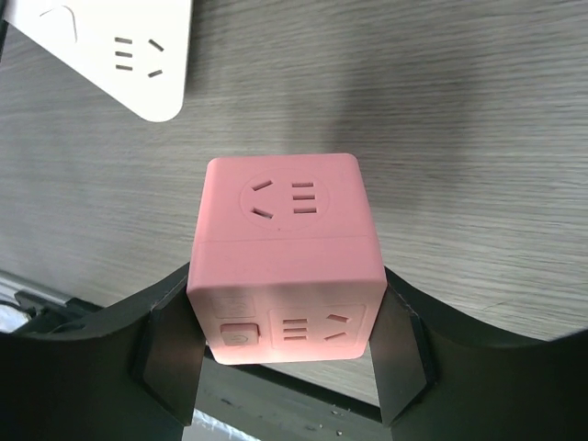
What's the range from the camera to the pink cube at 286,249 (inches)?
around 4.2 in
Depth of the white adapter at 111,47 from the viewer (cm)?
around 16.4 cm
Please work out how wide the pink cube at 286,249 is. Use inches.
around 2.2 in
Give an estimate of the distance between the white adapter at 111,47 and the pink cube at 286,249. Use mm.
around 134 mm
